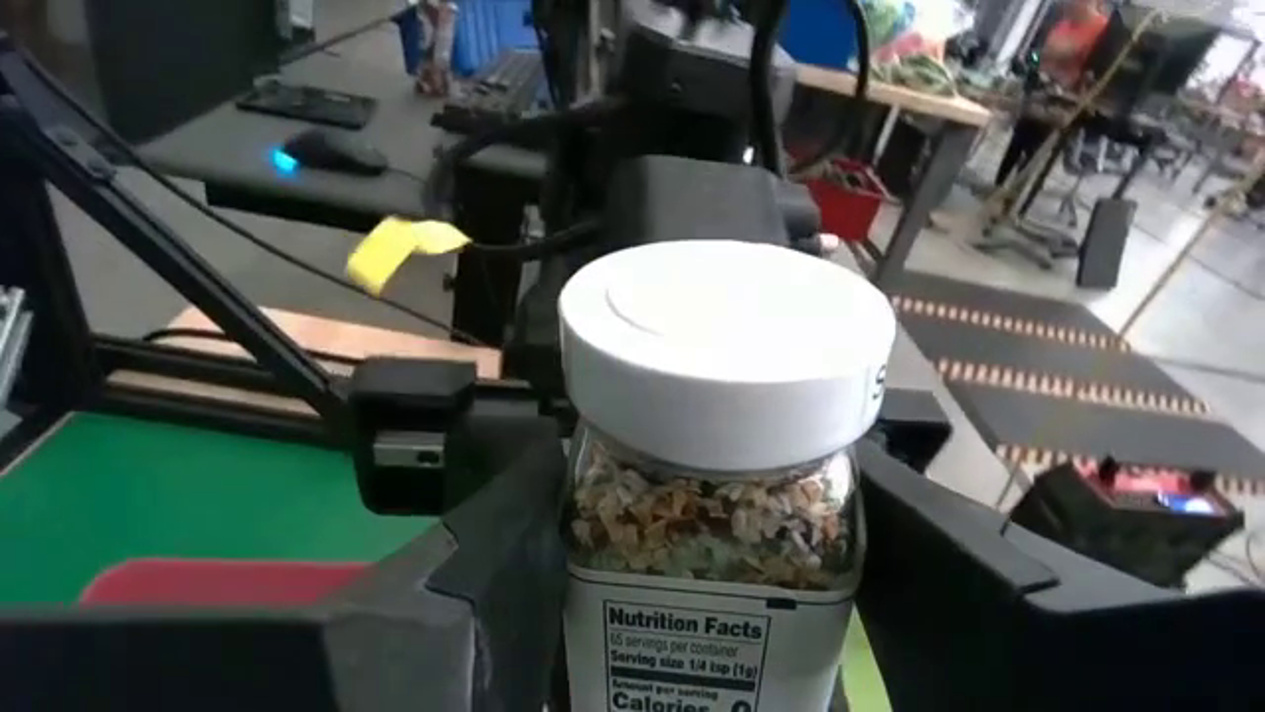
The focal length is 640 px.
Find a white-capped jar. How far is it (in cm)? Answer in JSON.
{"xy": [732, 335], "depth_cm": 7.4}
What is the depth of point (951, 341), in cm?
294.9
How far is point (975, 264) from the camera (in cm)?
393.3
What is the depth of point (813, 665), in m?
0.09
